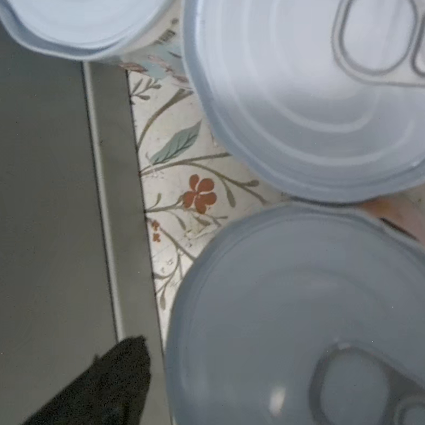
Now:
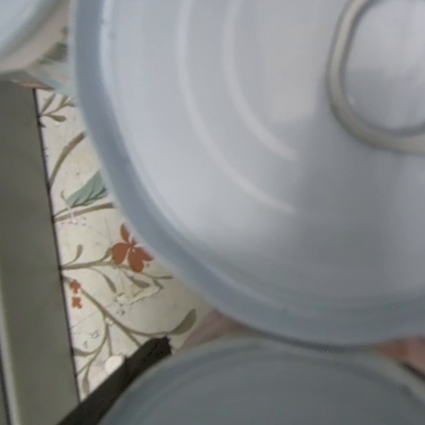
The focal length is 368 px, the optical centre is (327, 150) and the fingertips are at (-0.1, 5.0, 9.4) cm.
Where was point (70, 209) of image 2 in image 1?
[152, 166]
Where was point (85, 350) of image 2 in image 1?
[162, 274]
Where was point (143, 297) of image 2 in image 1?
[205, 233]
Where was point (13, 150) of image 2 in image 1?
[113, 122]
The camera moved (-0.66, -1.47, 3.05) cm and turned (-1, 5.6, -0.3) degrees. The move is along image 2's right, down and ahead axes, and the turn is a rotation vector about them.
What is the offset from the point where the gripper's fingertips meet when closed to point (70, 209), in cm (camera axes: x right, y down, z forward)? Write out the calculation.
In image 1: (152, 166)
Lens distortion: small
Without the rotation = (152, 166) rotated by (1, -5.6, 0.3) degrees = (106, 159)
Disparity in y = 159 − 209 = -50 px
Pixels from centre = 159 − 150 = 9 px
Depth = (focal length × move down − pixels from centre × move ahead) ÷ disparity = (368 × (-1.47) − 9 × 3.05) ÷ (-50) = (-540.96 − 27.45) ÷ (-50) = -568.41 ÷ (-50) = 11.4 cm
Right of the camera = (x − centre x) × depth ÷ focal length = (70 − 327) × 11.4 ÷ 368 = -8.0 cm
Down from the camera = (y − centre y) × depth ÷ focal length = (209 − 150) × 11.4 ÷ 368 = 1.8 cm
Offset = (right, down, depth) − fingertips = (-8.0, 1.8, 11.4) − (-0.1, 5.0, 9.4) = (-7.9, -3.2, 2.0) cm
Between the fingers? no
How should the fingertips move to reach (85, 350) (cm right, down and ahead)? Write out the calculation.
In image 1: (162, 274)
Lens distortion: small
Without the rotation = (162, 274) rotated by (1, -5.6, 0.3) degrees = (117, 272)
Disparity in y = 272 − 350 = -78 px
Pixels from centre = 272 − 150 = 122 px
Depth = (focal length × move down − pixels from centre × move ahead) ÷ disparity = (368 × (-1.47) − 122 × 3.05) ÷ (-78) = (-540.96 − 372.1) ÷ (-78) = -913.06 ÷ (-78) = 11.7 cm
Right of the camera ≈ -7.7 cm
Down from the camera ≈ 6.0 cm
Offset = (right, down, depth) − fingertips = (-7.7, 6.0, 11.7) − (-0.1, 5.0, 9.4) = (-7.6, 1.0, 2.3) cm
Between the fingers? no
